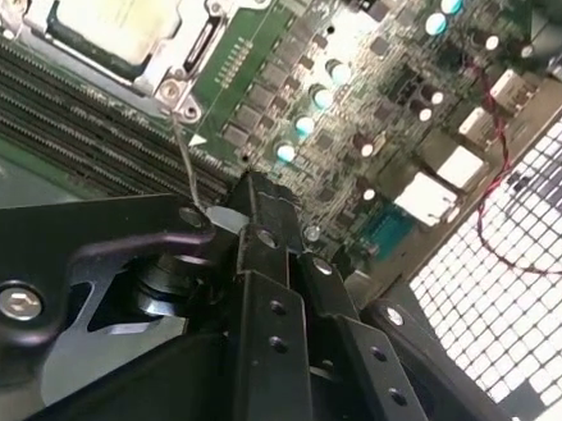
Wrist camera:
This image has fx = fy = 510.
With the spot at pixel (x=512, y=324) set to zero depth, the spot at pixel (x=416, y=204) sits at 2 inches.
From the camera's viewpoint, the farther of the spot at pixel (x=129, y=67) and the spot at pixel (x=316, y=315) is the spot at pixel (x=129, y=67).
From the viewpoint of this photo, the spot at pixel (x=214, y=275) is 4 inches away.
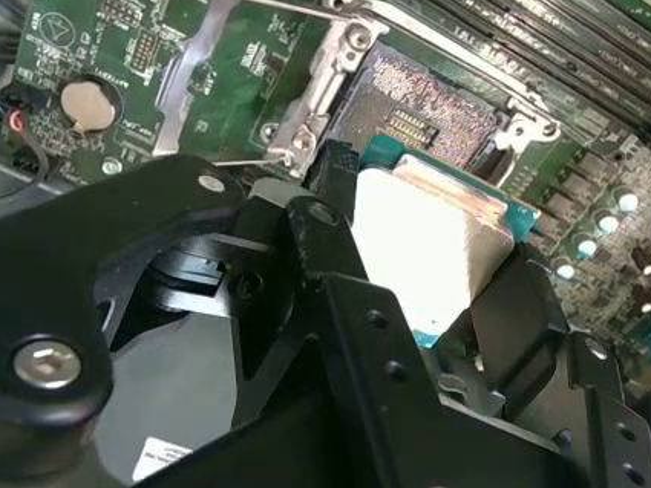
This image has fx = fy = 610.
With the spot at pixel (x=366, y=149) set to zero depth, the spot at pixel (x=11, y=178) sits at 5 inches.
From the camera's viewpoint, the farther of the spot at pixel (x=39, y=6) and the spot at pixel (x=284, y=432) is the spot at pixel (x=39, y=6).
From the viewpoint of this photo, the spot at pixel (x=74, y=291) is 3 inches away.
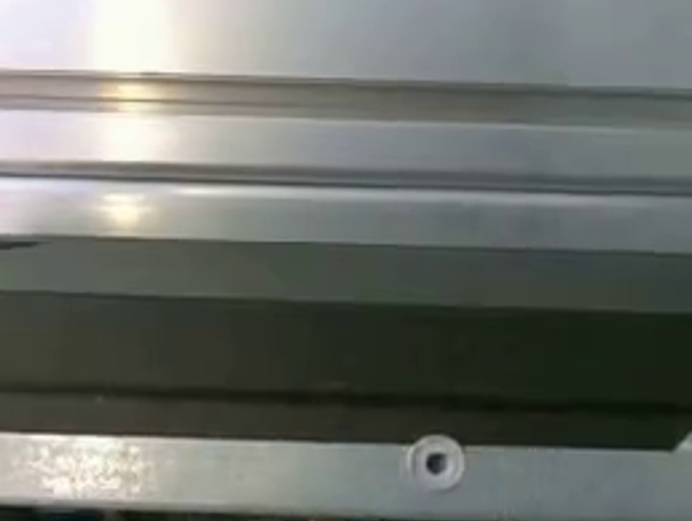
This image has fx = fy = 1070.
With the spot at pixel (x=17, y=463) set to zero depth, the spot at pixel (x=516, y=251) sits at 7 inches.
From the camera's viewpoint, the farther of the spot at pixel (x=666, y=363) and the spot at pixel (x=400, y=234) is the spot at pixel (x=400, y=234).
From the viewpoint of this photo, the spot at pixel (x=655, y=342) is 3 inches away.
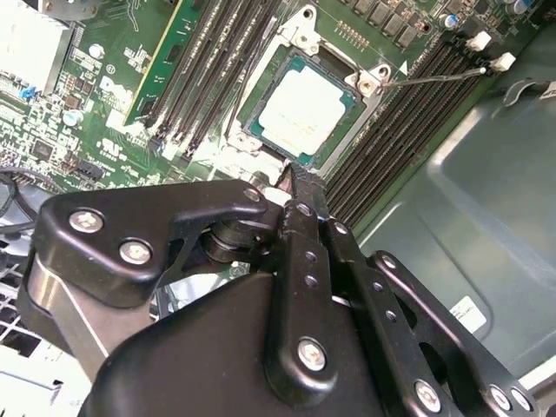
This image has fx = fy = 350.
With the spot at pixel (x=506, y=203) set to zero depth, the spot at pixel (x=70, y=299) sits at -4 inches.
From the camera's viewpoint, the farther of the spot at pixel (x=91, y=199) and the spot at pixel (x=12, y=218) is the spot at pixel (x=12, y=218).
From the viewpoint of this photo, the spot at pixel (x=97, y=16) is 8 inches away.
